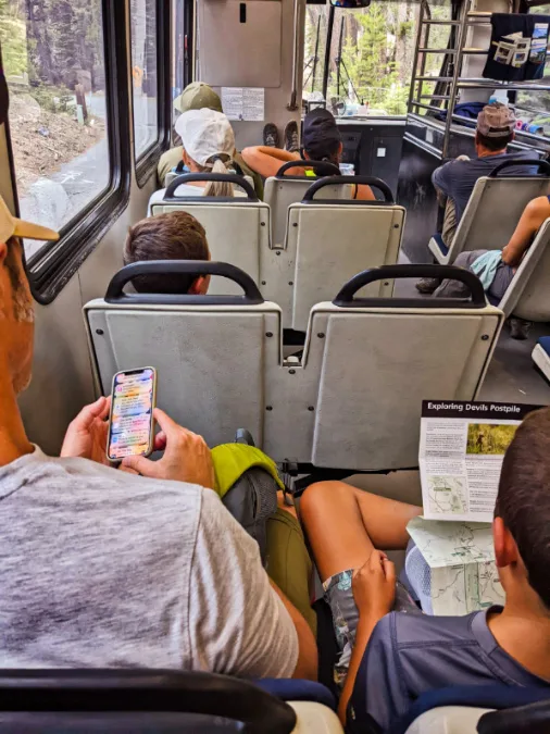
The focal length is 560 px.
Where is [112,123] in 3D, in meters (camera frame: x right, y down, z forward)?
(-0.84, -1.25, 2.88)

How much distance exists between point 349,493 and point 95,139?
2135 mm

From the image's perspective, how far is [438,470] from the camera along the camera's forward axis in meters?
1.32

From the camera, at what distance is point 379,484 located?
2.07m

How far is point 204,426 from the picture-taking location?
162 centimetres

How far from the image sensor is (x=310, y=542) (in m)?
1.48

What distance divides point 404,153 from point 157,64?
2946 millimetres

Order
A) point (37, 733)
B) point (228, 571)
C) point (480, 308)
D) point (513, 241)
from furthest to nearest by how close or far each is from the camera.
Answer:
point (513, 241) > point (480, 308) > point (228, 571) > point (37, 733)

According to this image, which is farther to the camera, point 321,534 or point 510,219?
point 510,219

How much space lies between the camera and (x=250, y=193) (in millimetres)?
2682

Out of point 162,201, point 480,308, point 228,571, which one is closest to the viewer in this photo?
point 228,571

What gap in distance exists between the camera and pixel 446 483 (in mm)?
1297

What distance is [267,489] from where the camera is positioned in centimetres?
119

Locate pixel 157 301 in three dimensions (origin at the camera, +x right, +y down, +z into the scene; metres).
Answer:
(-0.29, -0.16, 1.38)

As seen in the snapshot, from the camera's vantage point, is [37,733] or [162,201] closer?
[37,733]

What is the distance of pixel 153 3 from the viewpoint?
13.4ft

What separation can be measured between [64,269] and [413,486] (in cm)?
144

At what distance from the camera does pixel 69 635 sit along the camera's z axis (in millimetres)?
563

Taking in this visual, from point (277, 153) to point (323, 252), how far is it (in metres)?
1.79

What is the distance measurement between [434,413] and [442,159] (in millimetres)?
4149

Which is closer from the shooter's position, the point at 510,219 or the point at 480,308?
the point at 480,308

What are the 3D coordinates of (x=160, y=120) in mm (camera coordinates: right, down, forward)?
(-946, -2035, 4617)

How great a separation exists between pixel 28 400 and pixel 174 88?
4.73 metres
